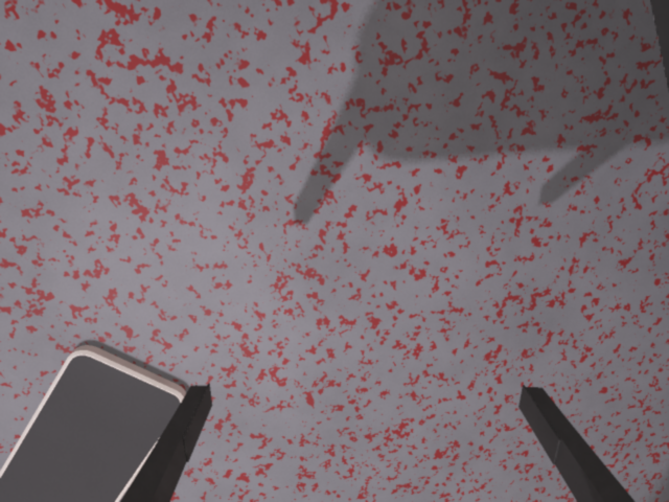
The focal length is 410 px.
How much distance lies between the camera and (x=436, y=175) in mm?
218

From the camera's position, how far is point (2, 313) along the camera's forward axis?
8.45 inches

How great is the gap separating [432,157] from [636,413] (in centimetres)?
24.7

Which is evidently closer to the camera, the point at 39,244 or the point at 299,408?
the point at 39,244

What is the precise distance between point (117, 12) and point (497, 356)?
10.88 inches

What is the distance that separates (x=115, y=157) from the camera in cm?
19.6

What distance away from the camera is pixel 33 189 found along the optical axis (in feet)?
0.65

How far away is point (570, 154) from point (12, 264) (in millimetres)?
300

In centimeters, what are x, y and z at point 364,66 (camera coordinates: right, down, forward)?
(1.4, -8.9, 19.6)

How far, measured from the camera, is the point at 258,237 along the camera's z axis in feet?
0.71

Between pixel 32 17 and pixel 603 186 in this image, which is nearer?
pixel 32 17

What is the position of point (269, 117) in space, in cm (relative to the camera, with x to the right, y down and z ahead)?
(-3.2, -6.5, 19.9)

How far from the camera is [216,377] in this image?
0.24 m

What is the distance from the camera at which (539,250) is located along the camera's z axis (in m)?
0.24

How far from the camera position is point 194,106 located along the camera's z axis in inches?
7.61

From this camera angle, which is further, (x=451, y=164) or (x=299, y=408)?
(x=299, y=408)

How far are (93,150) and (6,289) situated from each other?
0.292 ft
